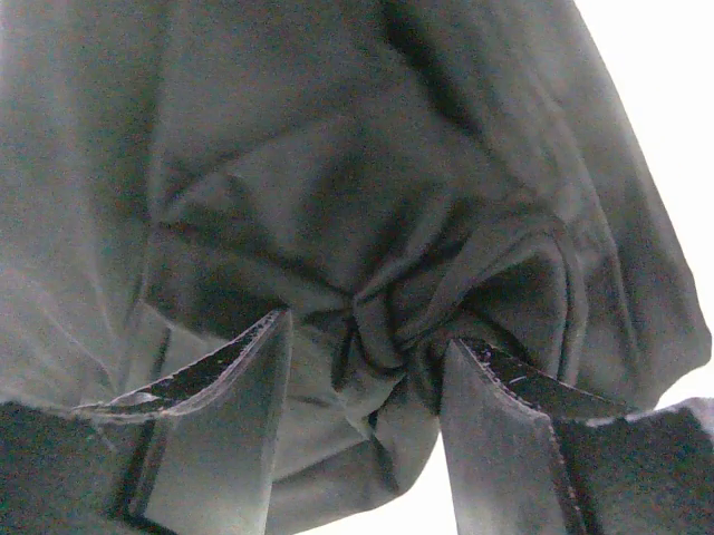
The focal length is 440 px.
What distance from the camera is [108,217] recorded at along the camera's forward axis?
0.172 m

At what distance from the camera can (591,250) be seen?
0.139 meters

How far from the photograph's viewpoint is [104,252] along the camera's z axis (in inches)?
7.05

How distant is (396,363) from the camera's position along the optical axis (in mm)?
149

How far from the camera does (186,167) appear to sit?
0.152 metres

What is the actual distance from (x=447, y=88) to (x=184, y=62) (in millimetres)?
81

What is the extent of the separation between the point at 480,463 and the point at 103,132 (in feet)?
0.527

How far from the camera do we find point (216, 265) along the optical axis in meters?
0.164

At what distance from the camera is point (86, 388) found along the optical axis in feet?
0.776

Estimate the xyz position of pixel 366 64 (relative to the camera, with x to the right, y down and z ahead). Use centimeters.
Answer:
(0.3, -5.5, 12.4)

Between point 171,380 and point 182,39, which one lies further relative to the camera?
point 182,39

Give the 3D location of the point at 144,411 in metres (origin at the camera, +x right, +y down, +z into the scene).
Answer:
(-0.033, 0.024, 0.068)

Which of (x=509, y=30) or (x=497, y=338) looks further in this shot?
(x=497, y=338)

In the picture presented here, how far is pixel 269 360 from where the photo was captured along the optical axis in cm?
11.1

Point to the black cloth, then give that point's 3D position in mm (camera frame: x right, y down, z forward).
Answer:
(335, 167), at (-7, -29, 138)

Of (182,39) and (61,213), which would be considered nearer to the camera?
(182,39)

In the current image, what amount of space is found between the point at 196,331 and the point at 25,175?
3.55 inches

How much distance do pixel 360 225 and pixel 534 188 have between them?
2.15 inches
